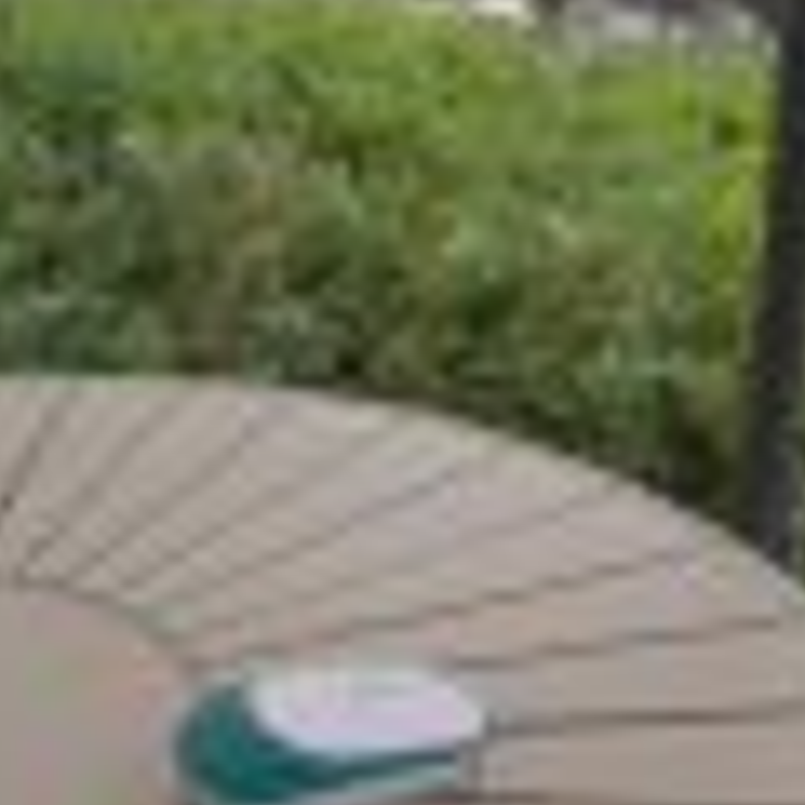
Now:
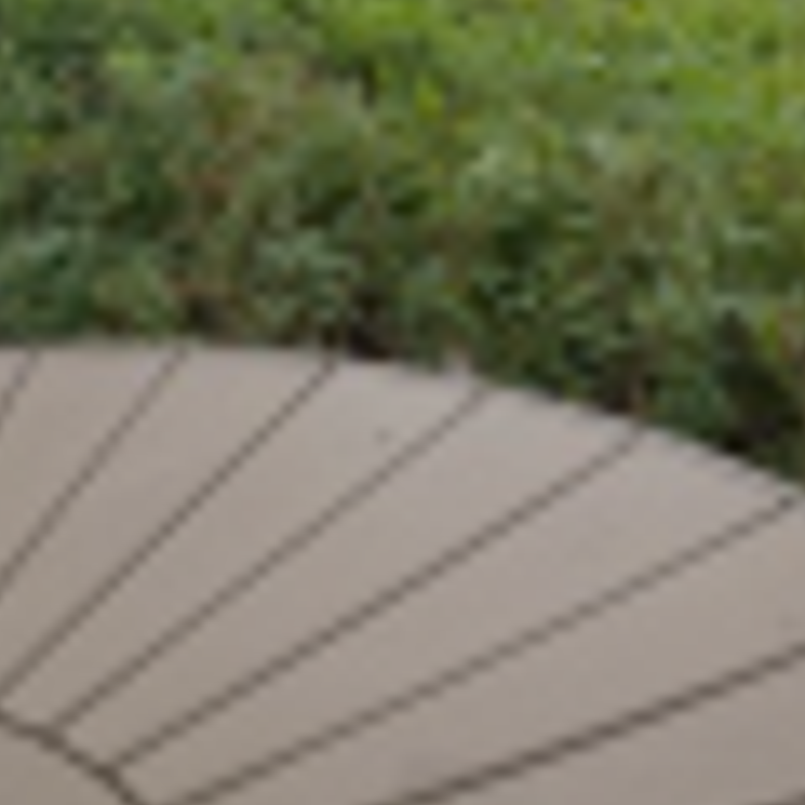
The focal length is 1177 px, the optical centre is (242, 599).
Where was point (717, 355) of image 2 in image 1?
[653, 416]
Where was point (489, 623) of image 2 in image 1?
[392, 550]
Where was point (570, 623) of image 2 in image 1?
[446, 552]
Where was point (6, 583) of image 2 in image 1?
[69, 519]
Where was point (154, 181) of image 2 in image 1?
[156, 249]
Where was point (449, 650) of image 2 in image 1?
[363, 563]
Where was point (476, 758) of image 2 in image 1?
[373, 617]
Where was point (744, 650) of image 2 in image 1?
[564, 570]
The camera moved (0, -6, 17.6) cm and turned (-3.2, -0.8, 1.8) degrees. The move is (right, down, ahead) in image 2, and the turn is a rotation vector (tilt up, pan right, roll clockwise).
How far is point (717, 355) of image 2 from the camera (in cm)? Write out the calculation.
Same point in image 1: (653, 416)
Lens distortion: too large to triangulate
Depth by eye ~ 137.3 cm
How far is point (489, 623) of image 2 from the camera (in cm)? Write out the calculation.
Same point in image 1: (392, 550)
Lens distortion: small
With the camera's turn undone = (392, 550) rotated by (3.2, 0.8, -1.8) degrees = (407, 479)
Disparity in y = 479 - 623 = -144 px
Pixels from centre = 479 - 599 = -120 px
Depth = (focal length * move down - pixels from centre * move ahead) / disparity = (1177 * (-6) - (-120) * 17.6) / (-144) = (-7062 - (-2112)) / (-144) = -4950 / (-144) = 34.4 cm
